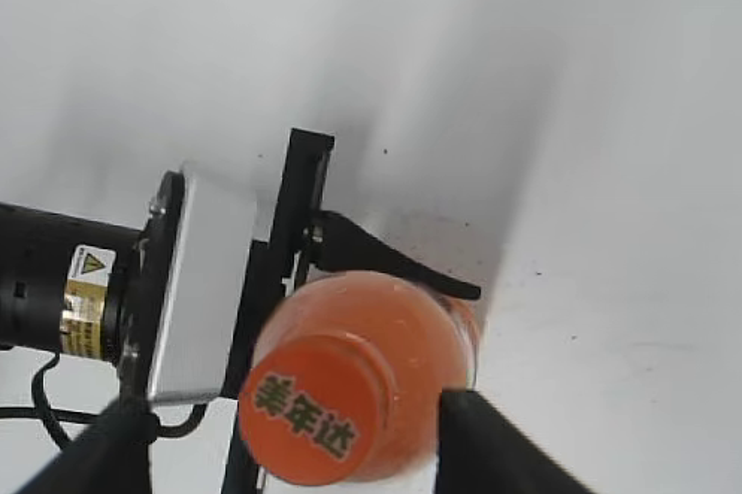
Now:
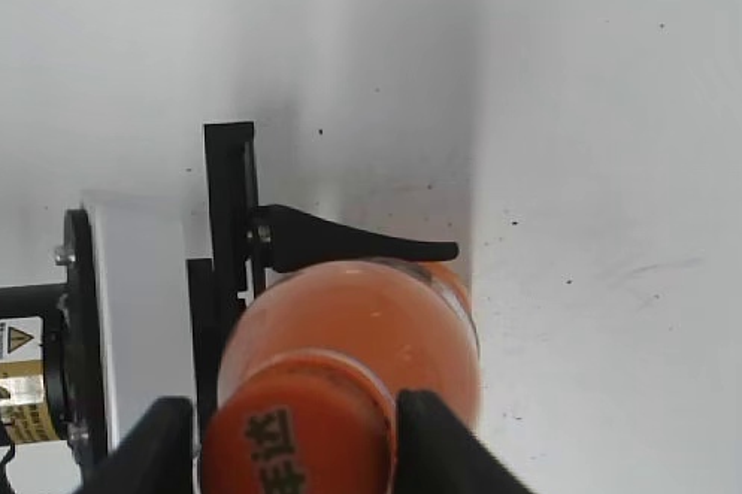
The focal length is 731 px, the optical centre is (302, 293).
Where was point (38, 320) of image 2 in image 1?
[112, 253]
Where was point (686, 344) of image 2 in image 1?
[660, 422]
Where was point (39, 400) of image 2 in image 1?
[95, 321]
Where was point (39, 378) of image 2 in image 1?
[100, 302]
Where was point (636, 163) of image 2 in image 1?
[658, 251]
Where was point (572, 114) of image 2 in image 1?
[613, 193]
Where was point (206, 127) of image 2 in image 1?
[293, 131]
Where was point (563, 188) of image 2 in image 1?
[587, 257]
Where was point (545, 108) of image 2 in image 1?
[590, 182]
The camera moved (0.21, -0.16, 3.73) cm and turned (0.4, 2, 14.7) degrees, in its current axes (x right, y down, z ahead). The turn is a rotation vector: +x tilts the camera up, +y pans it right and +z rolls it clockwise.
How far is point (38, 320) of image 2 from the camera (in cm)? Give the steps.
Match in image 1: (112, 253)
Lens distortion: small
Corrected for the turn = (112, 253) rotated by (-0.4, -2, -14.7) degrees = (81, 311)
Disparity in x = 81 − 38 = 43 px
Pixels from centre = 81 − 302 = -221 px
Depth = (focal length × move right − pixels from centre × move ahead) ÷ disparity = (731 × 0.21 − (-221) × 3.73) ÷ 43 = (153.51 − (-824.33)) ÷ 43 = 977.84 ÷ 43 = 22.7 cm
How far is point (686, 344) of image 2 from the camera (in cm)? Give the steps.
Match in image 1: (660, 422)
Lens distortion: small
Corrected for the turn = (660, 422) rotated by (-0.4, -2, -14.7) degrees = (651, 335)
Disparity in x = 651 − 686 = -35 px
Pixels from centre = 651 − 302 = 349 px
Depth = (focal length × move right − pixels from centre × move ahead) ÷ disparity = (731 × 0.21 − 349 × 3.73) ÷ (-35) = (153.51 − 1301.77) ÷ (-35) = -1148.26 ÷ (-35) = 32.8 cm
